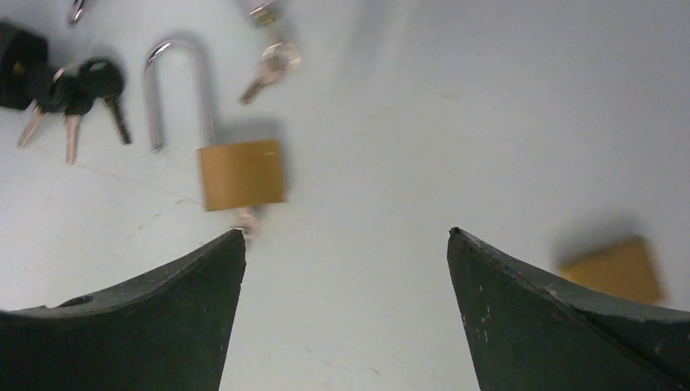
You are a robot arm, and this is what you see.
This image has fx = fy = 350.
Q: Going by the picture, should the key at (102, 77) be shifted left or right to make it less off-centre?
Options: left | right
A: right
Q: Would a line sliding down from the top of the photo reach the padlock at (240, 167) before the key at (102, 77)?
Options: yes | no
A: no
